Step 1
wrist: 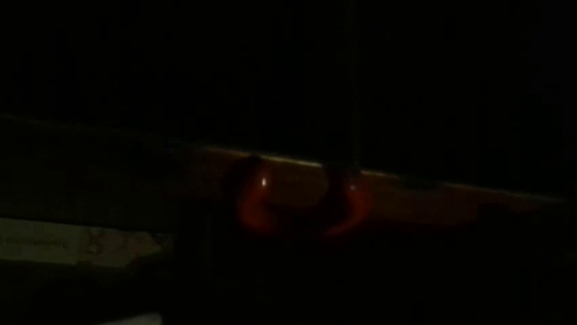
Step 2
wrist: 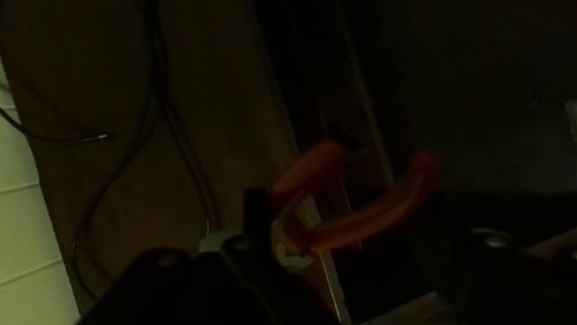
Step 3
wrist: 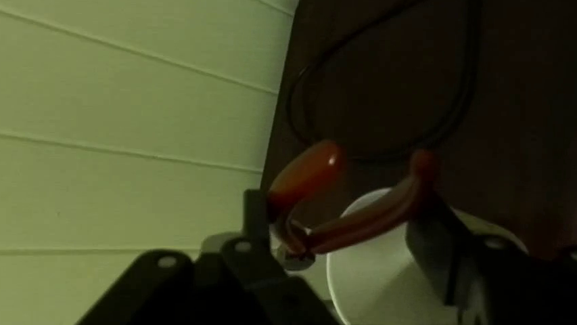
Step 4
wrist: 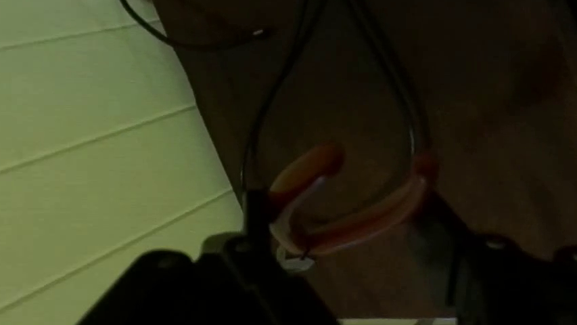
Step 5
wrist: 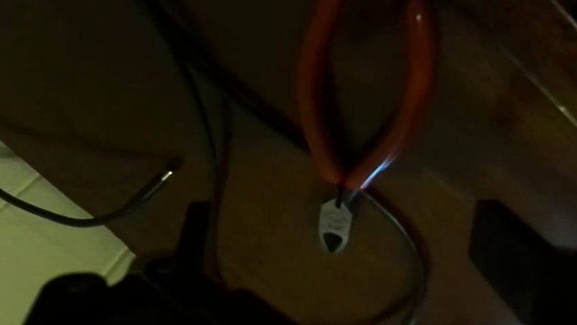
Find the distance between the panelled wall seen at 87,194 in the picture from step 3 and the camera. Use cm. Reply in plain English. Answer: The depth of the panelled wall seen at 87,194 in the picture from step 3 is 38.4 centimeters.
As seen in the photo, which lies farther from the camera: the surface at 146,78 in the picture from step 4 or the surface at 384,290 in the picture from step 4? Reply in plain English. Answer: Ranking the surface at 146,78 in the picture from step 4 and the surface at 384,290 in the picture from step 4 by depth, the farther comes out as the surface at 146,78 in the picture from step 4.
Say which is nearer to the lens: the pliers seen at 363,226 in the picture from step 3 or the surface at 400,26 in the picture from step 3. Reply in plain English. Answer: Of the pliers seen at 363,226 in the picture from step 3 and the surface at 400,26 in the picture from step 3, nearest the camera position is the pliers seen at 363,226 in the picture from step 3.
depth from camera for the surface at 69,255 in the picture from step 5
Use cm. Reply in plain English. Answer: From where the picture was taken, the surface at 69,255 in the picture from step 5 is about 32.8 centimeters away.
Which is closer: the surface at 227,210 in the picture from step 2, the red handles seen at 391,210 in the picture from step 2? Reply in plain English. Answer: From the camera's viewpoint, the closer of the surface at 227,210 in the picture from step 2 and the red handles seen at 391,210 in the picture from step 2 is the red handles seen at 391,210 in the picture from step 2.
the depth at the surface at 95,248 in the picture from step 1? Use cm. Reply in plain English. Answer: The surface at 95,248 in the picture from step 1 lies at roughly 23.7 centimeters from the camera.
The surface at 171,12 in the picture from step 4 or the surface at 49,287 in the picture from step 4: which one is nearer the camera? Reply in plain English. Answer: Weighing the surface at 171,12 in the picture from step 4 against the surface at 49,287 in the picture from step 4 for camera distance, the nearer is the surface at 49,287 in the picture from step 4.
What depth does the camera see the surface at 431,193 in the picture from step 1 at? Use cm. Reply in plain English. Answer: The depth of the surface at 431,193 in the picture from step 1 is 18.4 centimeters.
